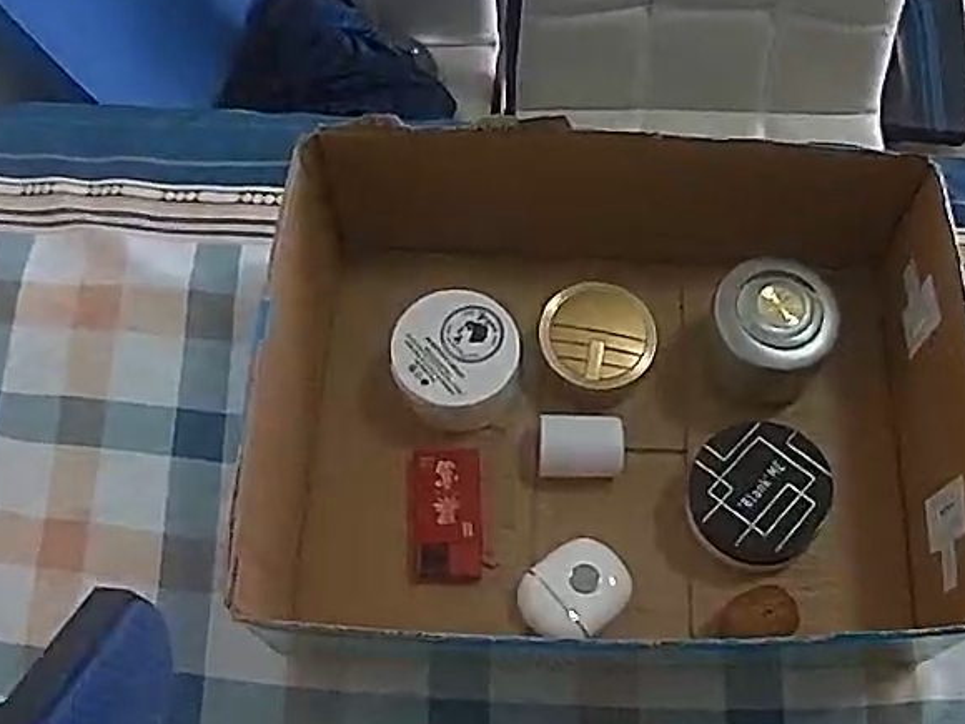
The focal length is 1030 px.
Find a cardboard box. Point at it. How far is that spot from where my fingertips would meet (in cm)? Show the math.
Where the fingertips would meet: at (579, 562), depth ≈ 13.1 cm
Cardboard box: at (506, 207), depth ≈ 56.8 cm
Ahead = object depth - fingertip depth = 56.8 - 13.1 = 43.7 cm
Right of the fingertips ≈ -4.2 cm
Down from the fingertips ≈ -8.4 cm
Distance = √(ahead² + right² + down²) = √(43.7² + (-4.2)² + (-8.4)²) = 44.7 cm
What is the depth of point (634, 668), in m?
0.490
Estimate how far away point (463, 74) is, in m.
1.111
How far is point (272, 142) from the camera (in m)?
0.649
